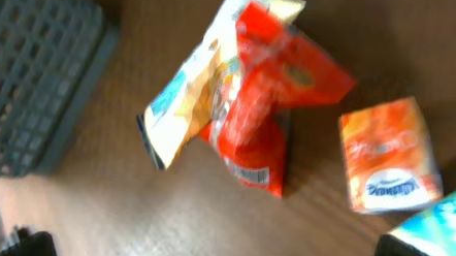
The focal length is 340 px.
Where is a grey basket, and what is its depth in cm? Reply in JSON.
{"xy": [2, 46], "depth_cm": 50.3}
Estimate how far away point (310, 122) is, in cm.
31.0
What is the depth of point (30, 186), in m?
0.672
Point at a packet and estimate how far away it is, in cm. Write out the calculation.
Pixel: (394, 181)
Endpoints: (374, 107), (400, 209)
Apparent size = sqrt((400 - 374)**2 + (209 - 107)**2) = 105 px
Physical size ~ 7.3 cm
Depth = focal length * physical size / apparent size = 340 * 7.3 / 105 = 23.6 cm
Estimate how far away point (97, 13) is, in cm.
59.7
